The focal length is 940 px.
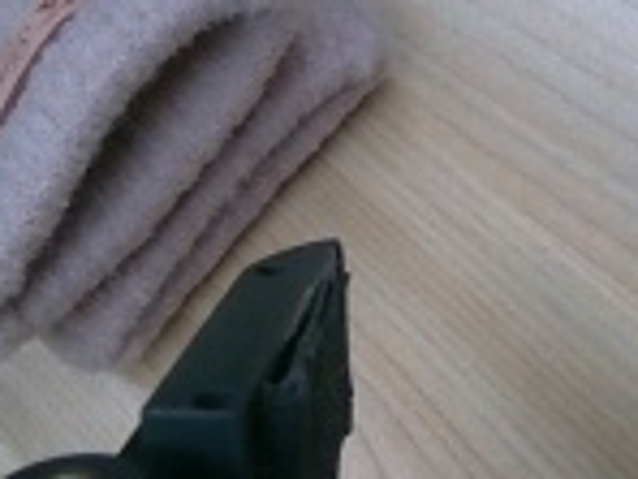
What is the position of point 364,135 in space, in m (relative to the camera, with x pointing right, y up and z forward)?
(0.009, 0.019, 0.174)

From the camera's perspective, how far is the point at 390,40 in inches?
6.98

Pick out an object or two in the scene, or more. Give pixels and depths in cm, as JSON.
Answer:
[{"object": "knitted glove", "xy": [2, 49], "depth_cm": 15.5}]

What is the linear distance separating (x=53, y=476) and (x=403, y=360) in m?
0.094

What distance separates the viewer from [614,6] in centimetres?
16.4

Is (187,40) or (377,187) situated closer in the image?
(187,40)

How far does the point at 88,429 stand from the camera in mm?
176

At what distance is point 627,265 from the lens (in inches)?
5.96

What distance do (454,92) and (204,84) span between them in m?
0.046

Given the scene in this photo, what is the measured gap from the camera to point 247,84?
6.05 inches

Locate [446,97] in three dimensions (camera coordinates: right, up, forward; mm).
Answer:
(24, 26, 171)

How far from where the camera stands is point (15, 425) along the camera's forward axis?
181mm

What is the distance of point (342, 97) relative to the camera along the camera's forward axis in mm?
168

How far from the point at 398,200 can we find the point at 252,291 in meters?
0.080

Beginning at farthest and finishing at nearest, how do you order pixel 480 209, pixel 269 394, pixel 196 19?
pixel 480 209 → pixel 196 19 → pixel 269 394

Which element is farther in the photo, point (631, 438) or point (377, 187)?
point (377, 187)

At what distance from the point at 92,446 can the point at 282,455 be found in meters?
0.106

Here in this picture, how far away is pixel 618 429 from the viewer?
5.70 inches
